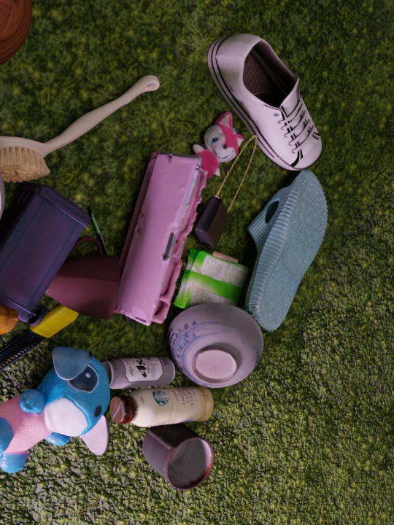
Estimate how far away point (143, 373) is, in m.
0.962
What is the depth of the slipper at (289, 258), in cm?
104.6
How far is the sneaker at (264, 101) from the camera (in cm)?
97.4
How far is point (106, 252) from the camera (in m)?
0.940
